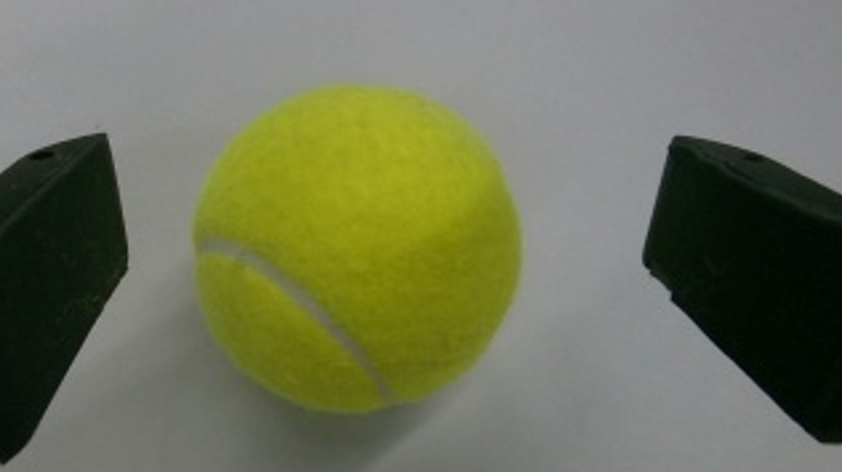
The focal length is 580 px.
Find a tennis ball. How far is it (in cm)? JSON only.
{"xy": [358, 241], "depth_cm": 9.0}
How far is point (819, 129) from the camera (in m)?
0.200
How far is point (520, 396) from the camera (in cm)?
14.8
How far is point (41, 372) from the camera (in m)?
0.073
